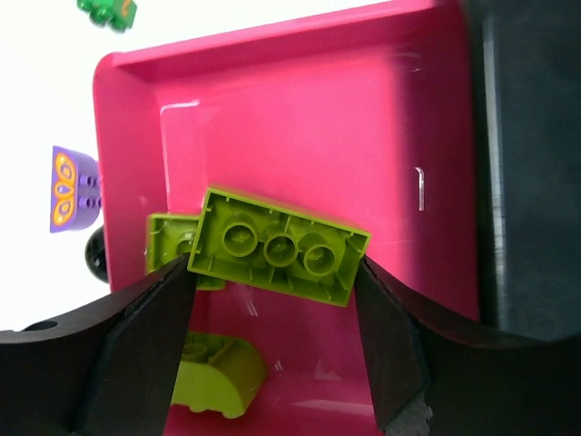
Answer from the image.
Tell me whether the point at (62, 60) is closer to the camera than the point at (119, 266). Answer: no
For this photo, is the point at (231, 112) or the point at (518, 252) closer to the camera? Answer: the point at (518, 252)
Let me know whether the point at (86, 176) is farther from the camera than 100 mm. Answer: yes
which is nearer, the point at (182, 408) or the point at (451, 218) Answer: the point at (451, 218)
